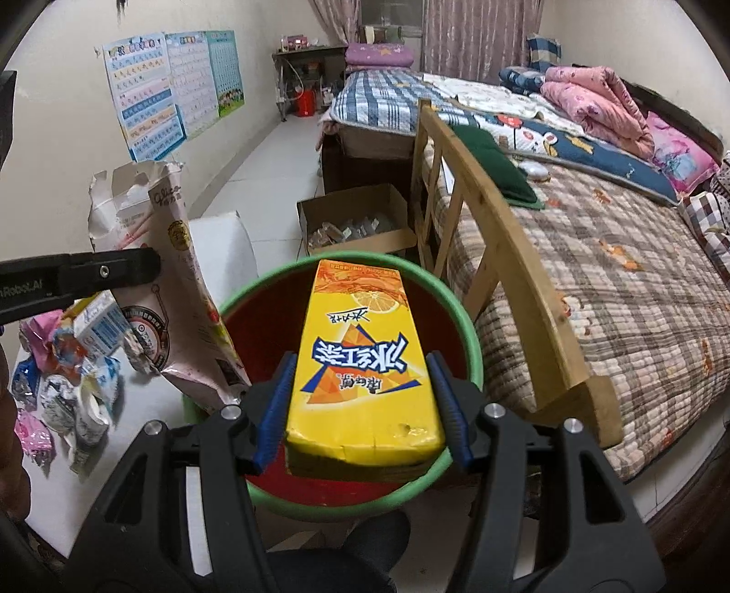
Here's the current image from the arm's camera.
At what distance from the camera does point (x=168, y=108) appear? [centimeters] 82.5
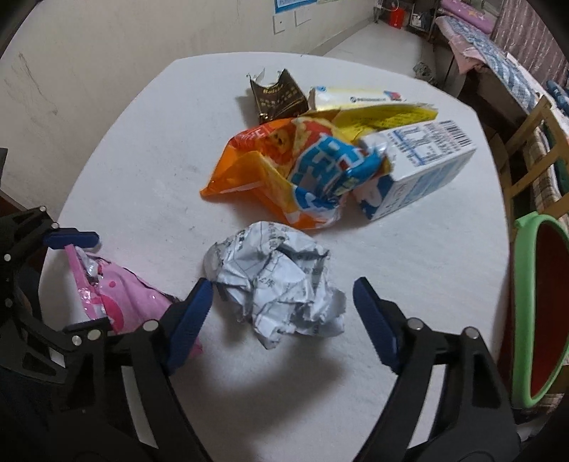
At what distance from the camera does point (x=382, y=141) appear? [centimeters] 12.0
